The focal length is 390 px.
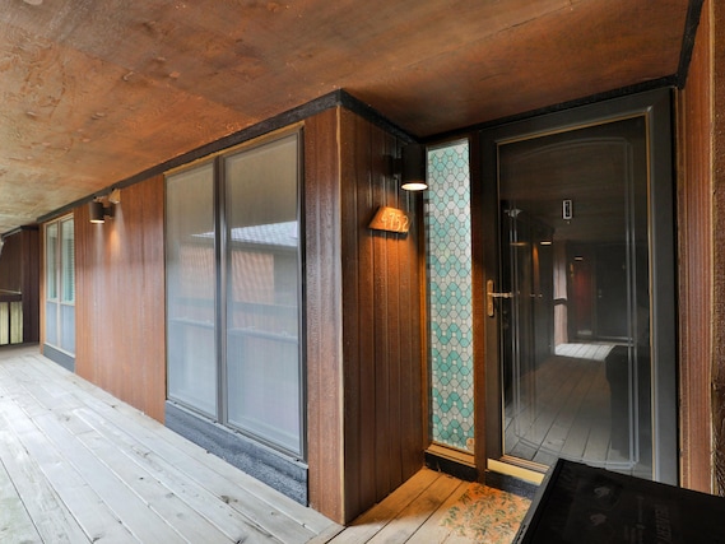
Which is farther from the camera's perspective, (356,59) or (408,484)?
(408,484)

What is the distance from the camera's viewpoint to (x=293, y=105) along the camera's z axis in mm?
2108

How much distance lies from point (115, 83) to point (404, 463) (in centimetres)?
254

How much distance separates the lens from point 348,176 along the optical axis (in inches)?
78.9

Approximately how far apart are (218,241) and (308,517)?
1790 mm

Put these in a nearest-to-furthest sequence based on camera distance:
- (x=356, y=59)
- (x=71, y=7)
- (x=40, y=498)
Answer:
1. (x=71, y=7)
2. (x=356, y=59)
3. (x=40, y=498)

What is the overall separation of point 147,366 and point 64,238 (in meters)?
3.12

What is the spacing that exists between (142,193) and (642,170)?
3680 millimetres

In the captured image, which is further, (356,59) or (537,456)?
(537,456)

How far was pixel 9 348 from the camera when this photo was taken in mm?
6481

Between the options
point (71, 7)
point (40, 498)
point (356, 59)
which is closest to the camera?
point (71, 7)

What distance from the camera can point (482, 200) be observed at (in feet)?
7.58

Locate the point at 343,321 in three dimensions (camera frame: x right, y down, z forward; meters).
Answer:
(-0.10, 0.25, 1.97)

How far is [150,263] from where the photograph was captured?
3394 mm

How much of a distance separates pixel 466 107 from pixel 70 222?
208 inches

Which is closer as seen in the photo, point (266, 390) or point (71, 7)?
point (71, 7)

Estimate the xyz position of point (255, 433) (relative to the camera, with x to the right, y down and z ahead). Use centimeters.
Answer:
(-67, 101, 244)

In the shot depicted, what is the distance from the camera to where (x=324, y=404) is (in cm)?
205

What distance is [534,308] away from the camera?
220 cm

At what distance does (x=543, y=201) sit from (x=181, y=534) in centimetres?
250

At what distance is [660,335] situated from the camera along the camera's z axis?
5.95ft

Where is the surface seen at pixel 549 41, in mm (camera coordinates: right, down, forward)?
(713, -879, 1503)

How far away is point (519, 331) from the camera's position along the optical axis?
2234mm
